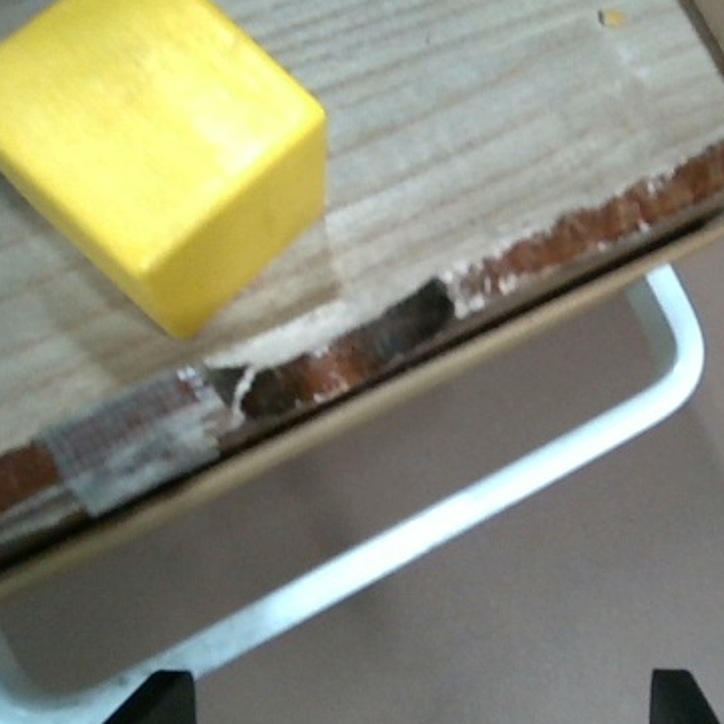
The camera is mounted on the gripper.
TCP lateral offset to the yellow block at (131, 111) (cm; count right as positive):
-5.2
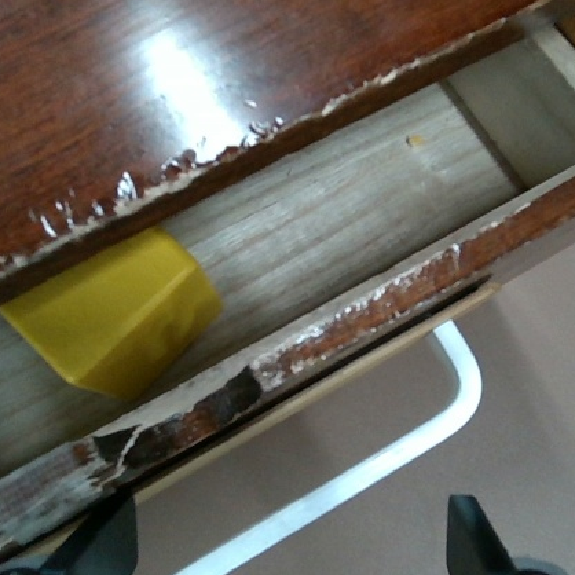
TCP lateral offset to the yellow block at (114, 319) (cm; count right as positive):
-4.9
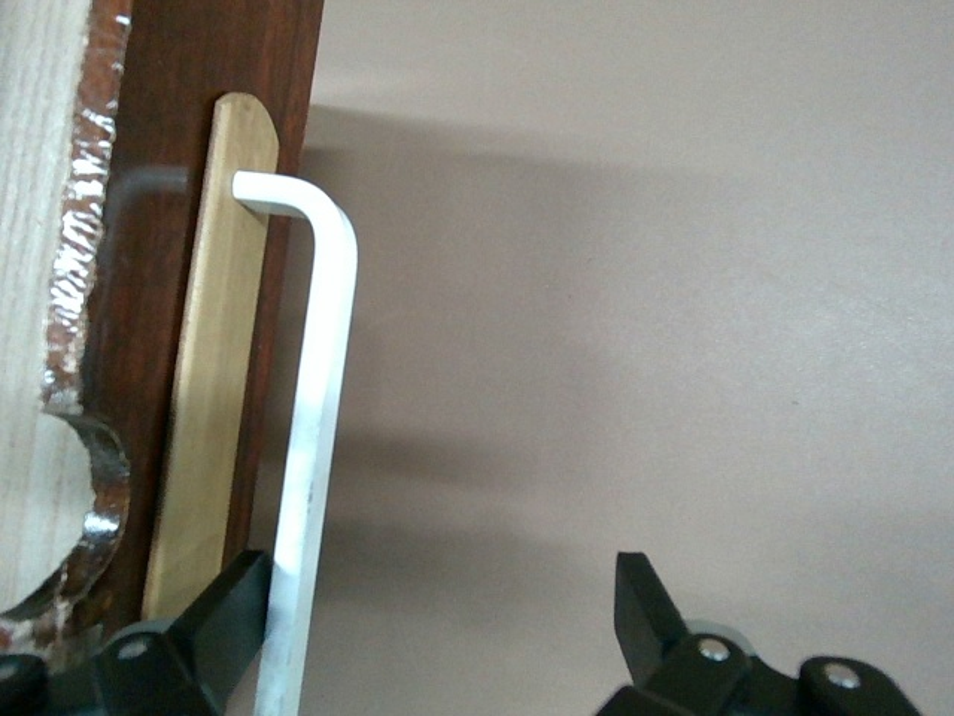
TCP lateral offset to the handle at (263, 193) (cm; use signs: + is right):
-4.3
